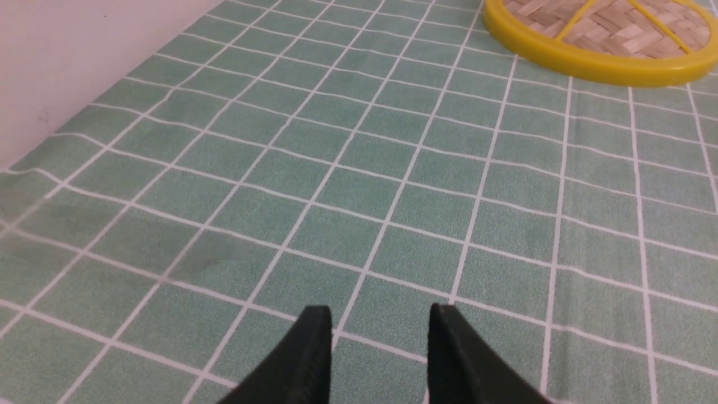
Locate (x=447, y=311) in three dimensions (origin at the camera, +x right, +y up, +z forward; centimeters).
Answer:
(1.9, -2.2, 11.0)

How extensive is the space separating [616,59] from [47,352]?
0.449m

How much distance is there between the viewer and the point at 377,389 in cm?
23.2

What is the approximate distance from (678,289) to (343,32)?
35.0 centimetres

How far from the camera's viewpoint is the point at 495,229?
306 mm

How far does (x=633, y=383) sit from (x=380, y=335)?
120 mm

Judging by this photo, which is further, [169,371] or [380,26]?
[380,26]

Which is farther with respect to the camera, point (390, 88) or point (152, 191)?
point (390, 88)

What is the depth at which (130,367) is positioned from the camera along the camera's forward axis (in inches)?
9.29

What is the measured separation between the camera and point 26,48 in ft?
1.097

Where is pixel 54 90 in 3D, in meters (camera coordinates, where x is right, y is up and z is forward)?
(-0.218, 0.084, 0.361)

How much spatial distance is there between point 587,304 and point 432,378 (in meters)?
0.191

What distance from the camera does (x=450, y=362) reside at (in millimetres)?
92

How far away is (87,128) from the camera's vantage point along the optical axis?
362 millimetres

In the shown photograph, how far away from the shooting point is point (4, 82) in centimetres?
32.5

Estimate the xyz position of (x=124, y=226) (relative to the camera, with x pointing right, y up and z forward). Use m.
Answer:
(-0.139, -0.011, 0.298)

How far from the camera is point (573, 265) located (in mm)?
286

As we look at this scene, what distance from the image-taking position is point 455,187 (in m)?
0.331

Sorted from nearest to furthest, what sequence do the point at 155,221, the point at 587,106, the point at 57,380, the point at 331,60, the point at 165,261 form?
the point at 57,380
the point at 165,261
the point at 155,221
the point at 587,106
the point at 331,60

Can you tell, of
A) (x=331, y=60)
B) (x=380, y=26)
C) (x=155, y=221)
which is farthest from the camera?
(x=380, y=26)

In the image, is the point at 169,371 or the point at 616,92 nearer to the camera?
the point at 169,371

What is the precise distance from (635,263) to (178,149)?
0.297 meters

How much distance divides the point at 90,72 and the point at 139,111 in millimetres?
54
